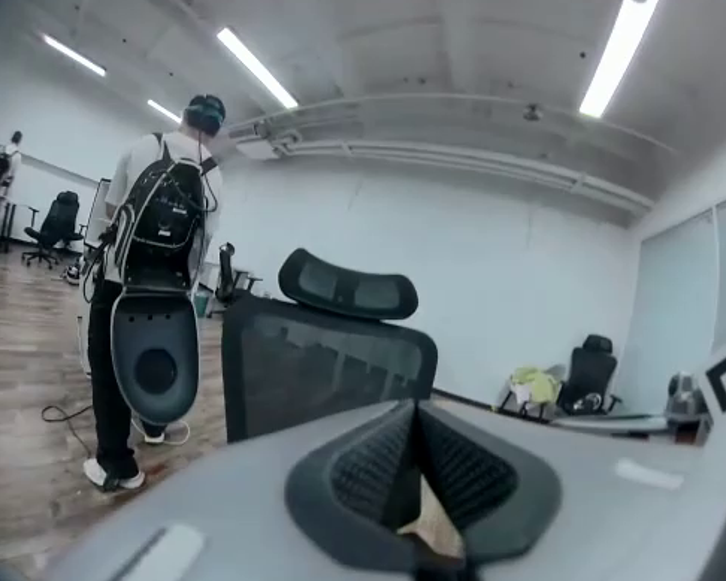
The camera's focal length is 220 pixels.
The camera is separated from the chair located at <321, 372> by 50.9 cm.
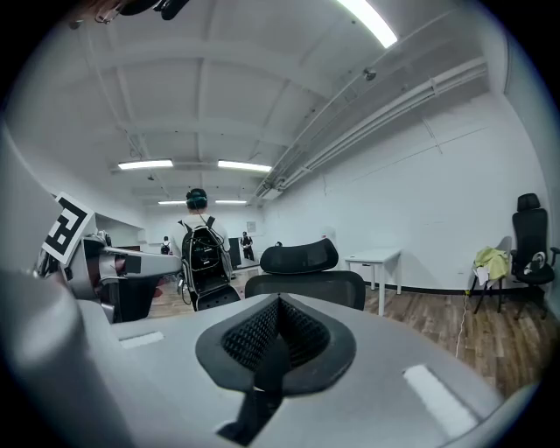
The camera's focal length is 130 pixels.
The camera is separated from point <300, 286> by 54.9 cm.
